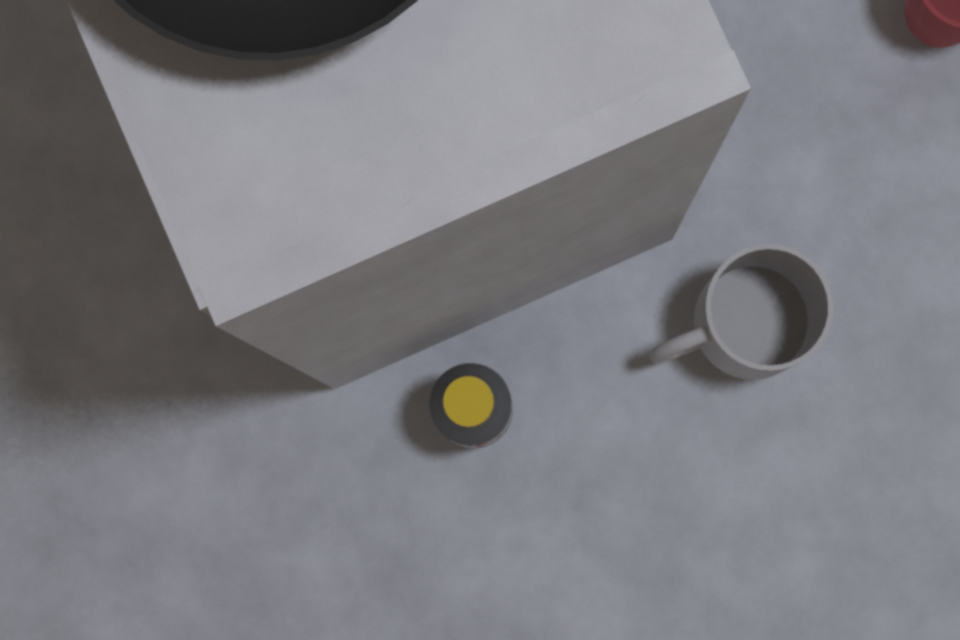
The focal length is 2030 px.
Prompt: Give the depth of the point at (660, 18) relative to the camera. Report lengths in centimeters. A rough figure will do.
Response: Roughly 85cm

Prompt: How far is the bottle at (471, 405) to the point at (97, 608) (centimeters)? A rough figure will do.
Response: Roughly 30cm

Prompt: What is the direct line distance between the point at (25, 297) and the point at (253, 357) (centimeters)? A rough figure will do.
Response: Roughly 16cm

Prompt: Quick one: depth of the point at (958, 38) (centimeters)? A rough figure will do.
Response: Roughly 129cm

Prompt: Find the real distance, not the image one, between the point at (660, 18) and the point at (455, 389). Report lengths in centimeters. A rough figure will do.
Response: Roughly 42cm

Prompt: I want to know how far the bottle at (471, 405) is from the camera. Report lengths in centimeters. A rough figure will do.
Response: Roughly 122cm

